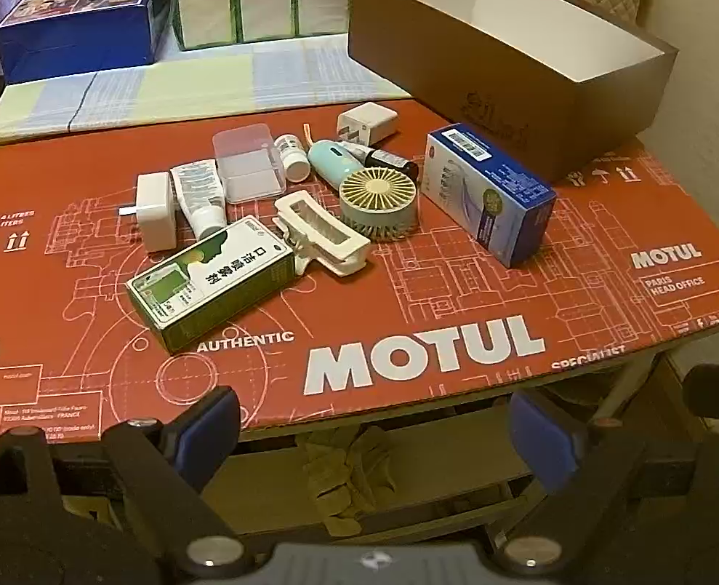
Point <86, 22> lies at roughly 0.574 metres from the camera.
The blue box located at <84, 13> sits 0.564 metres from the camera.
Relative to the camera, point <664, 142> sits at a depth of 1.084 metres.
